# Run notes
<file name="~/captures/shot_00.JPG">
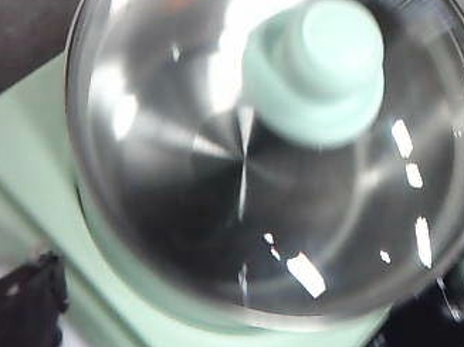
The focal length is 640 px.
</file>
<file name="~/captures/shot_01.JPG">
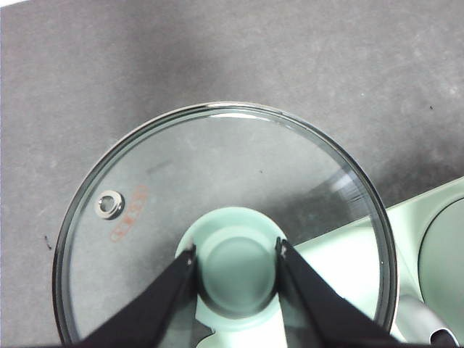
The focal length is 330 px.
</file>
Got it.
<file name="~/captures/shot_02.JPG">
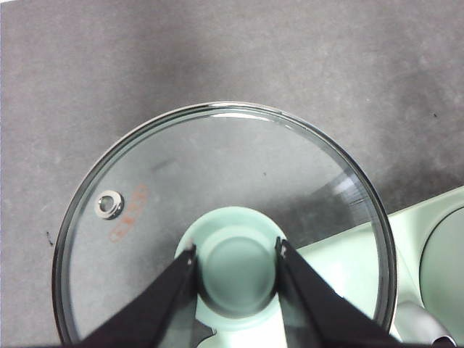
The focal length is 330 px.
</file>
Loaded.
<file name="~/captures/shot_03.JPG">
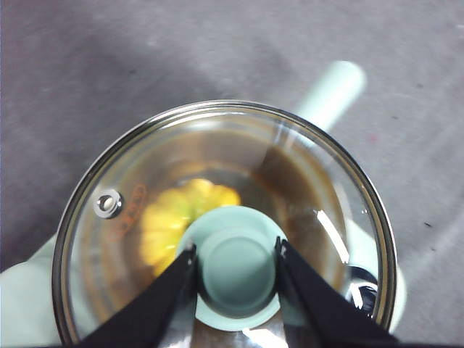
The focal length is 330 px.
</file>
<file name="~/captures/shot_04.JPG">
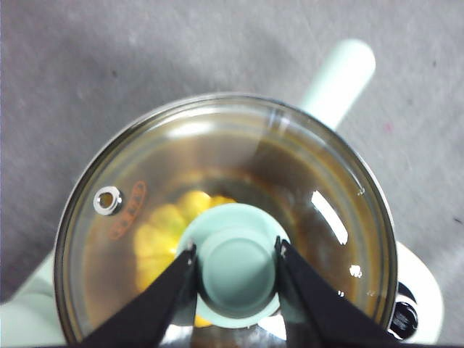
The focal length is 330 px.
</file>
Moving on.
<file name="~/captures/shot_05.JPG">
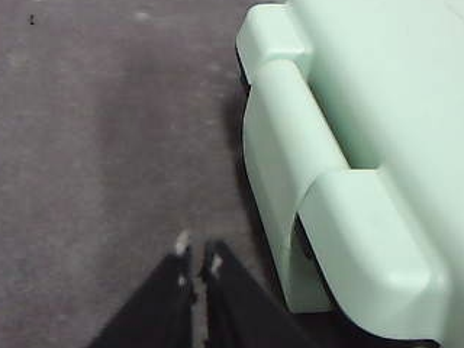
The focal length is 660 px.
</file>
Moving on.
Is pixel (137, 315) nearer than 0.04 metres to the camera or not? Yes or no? No
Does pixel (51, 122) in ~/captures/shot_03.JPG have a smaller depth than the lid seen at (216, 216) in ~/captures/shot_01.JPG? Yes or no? No
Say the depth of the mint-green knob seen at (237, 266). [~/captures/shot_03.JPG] 0.103 metres
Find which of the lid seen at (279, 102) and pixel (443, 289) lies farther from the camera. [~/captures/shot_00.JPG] Pixel (443, 289)
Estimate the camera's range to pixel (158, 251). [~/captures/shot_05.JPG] 0.283 metres
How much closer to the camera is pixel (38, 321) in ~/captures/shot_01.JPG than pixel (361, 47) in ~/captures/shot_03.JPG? 0.060 metres
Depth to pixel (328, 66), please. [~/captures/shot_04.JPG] 0.209 metres
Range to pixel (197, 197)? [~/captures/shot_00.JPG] 0.216 metres
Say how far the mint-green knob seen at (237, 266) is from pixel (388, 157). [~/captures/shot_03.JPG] 0.310 metres
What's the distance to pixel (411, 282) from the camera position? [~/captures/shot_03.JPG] 0.340 metres
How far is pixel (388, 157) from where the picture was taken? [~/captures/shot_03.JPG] 0.362 metres
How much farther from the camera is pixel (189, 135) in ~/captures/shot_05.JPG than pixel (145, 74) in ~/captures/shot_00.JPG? 0.133 metres
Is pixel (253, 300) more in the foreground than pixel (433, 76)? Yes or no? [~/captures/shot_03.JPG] Yes
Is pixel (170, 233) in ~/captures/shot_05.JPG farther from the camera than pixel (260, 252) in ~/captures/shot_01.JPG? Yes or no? Yes
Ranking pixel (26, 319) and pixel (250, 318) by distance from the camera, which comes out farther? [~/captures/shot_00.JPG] Pixel (250, 318)
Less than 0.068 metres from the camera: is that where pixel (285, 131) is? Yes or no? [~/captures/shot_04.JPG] No
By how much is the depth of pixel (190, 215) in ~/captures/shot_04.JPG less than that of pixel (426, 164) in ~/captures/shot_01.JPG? 0.225 metres
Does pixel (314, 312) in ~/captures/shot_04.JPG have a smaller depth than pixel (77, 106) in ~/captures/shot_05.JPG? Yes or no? Yes
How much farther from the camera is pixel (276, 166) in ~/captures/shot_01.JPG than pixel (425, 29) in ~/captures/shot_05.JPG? 0.088 metres
